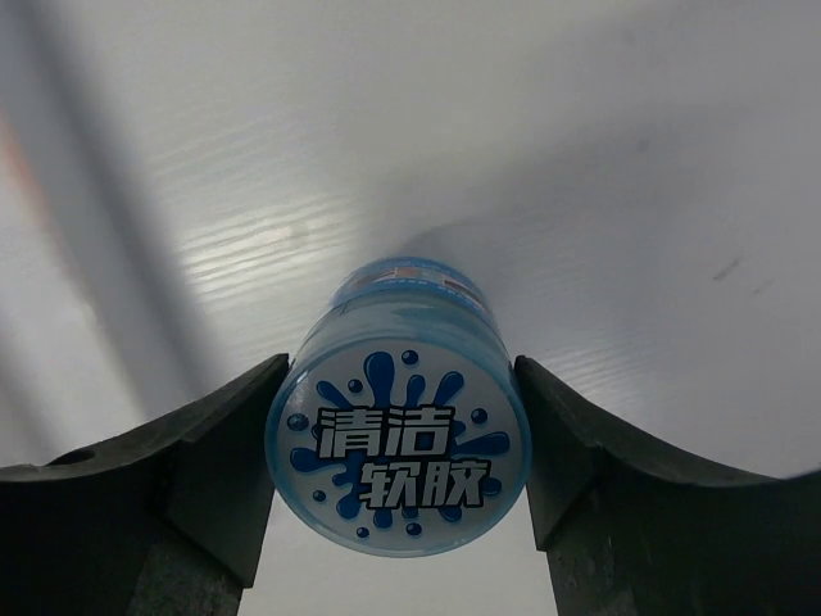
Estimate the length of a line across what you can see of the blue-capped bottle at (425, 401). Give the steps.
Physical span: about 6.0 cm
Opposite edges: (266, 447), (514, 376)
Span in pixels = sqrt((514 - 266)^2 + (447 - 376)^2) = 258 px
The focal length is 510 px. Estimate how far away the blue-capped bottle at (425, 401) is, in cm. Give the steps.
Distance from the camera = focal length * physical span / span in pixels = 510 * 6.0 / 258 = 11.9 cm
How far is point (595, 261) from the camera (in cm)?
21.0
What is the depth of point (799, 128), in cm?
19.7
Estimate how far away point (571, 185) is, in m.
0.203
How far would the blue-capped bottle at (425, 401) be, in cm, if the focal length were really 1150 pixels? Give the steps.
Distance from the camera = focal length * physical span / span in pixels = 1150 * 6.0 / 258 = 26.7 cm
